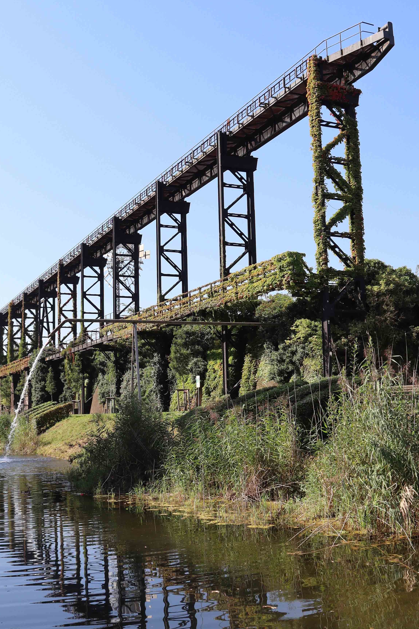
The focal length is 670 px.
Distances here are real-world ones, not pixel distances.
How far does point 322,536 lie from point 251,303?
19283 mm

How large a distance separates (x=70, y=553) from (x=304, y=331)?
17853mm

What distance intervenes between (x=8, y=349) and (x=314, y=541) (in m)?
64.2

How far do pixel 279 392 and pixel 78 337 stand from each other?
1140 inches

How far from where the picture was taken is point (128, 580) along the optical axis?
7116 millimetres

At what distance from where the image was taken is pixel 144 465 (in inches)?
607

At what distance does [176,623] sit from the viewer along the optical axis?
5.52 meters

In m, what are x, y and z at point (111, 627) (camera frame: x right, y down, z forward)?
(-0.81, 2.59, 5.49)

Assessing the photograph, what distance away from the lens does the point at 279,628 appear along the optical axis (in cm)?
527

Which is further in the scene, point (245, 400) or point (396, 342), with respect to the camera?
point (396, 342)

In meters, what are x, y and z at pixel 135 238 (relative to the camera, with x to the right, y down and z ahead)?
(-5.11, -5.26, 46.76)

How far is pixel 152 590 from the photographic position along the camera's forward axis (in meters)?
6.63

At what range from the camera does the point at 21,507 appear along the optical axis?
13776 millimetres

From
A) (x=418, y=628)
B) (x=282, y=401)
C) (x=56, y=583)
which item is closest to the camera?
(x=418, y=628)

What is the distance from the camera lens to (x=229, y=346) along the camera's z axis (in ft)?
98.5

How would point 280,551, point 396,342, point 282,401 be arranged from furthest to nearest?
1. point 396,342
2. point 282,401
3. point 280,551

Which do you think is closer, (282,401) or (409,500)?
(409,500)

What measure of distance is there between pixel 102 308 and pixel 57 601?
4570 centimetres

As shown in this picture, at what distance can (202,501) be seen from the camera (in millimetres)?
12539

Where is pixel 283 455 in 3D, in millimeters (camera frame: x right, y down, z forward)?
(1290, 2467, 11701)

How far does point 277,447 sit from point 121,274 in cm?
3650

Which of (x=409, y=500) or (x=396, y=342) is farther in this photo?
(x=396, y=342)

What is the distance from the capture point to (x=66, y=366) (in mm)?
48399
